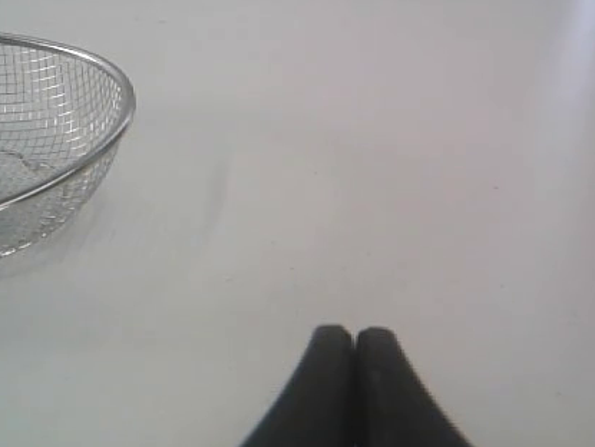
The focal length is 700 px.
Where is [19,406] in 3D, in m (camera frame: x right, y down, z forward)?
(-0.115, 0.076, 0.310)

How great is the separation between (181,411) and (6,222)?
0.128m

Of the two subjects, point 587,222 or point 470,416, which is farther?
point 587,222

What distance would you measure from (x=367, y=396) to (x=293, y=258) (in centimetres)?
27.8

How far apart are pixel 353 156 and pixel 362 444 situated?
0.354 metres

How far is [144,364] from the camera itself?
0.323 m

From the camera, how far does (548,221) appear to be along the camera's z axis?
1.267 feet

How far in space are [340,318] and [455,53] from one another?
0.981 feet

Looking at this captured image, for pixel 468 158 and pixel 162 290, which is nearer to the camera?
pixel 162 290

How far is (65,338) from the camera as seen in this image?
33.8 centimetres

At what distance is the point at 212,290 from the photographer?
35.7 cm

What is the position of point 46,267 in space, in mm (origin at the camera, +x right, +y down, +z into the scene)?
(-128, 22, 376)

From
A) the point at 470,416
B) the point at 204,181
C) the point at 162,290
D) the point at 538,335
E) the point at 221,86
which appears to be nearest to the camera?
the point at 470,416

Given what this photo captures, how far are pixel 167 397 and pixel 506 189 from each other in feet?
0.742

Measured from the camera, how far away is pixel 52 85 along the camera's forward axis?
0.451 m

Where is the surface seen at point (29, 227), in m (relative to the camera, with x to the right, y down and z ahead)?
(-0.132, 0.001, 0.363)

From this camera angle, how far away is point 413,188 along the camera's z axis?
1.364 ft

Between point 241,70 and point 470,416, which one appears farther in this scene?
point 241,70

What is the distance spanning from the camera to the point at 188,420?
0.979 feet

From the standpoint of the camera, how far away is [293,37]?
1.914 feet

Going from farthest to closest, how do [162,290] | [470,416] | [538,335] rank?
[162,290], [538,335], [470,416]

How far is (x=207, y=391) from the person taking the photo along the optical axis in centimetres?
30.9

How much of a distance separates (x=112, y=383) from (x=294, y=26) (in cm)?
37.9
